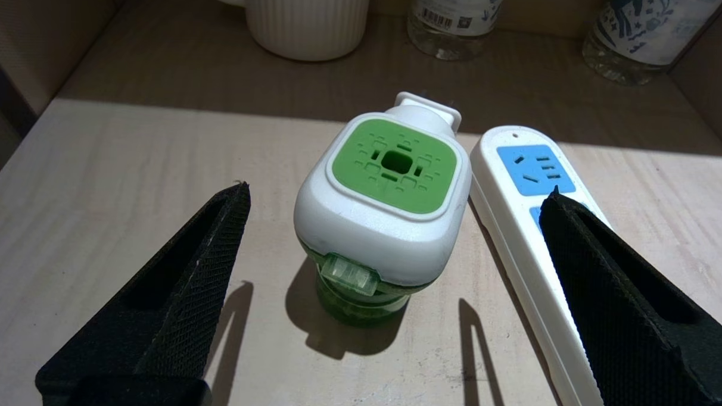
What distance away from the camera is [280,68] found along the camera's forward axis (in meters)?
0.273

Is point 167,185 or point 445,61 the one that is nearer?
point 167,185

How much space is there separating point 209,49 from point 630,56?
0.316 metres

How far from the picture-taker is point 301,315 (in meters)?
0.170

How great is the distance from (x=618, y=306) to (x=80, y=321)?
187 mm

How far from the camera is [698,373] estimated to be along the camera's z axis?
0.064 meters

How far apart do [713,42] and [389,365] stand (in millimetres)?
355

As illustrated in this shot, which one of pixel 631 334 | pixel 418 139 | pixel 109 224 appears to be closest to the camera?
pixel 631 334

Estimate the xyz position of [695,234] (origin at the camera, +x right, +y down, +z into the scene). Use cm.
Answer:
(20.1, 1.9, 22.7)

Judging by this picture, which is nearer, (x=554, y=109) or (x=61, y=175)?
(x=61, y=175)

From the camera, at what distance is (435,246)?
0.106 meters

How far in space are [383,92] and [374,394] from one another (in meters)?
0.194

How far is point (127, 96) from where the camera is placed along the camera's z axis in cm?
23.6

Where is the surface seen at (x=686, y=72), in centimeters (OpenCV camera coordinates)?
(27.3, -10.9, 32.1)

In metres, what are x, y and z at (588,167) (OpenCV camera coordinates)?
(0.149, -0.023, 0.251)

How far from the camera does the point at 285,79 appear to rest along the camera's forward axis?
266 millimetres

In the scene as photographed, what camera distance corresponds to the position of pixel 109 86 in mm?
240

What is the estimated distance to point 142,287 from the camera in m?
0.076

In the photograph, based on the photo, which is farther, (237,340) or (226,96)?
(226,96)

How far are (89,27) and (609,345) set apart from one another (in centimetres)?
32.6

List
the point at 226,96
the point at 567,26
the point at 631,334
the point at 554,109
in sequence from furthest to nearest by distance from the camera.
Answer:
1. the point at 567,26
2. the point at 554,109
3. the point at 226,96
4. the point at 631,334

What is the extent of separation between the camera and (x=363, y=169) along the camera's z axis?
4.53 inches

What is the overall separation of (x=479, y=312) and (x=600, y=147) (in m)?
0.166
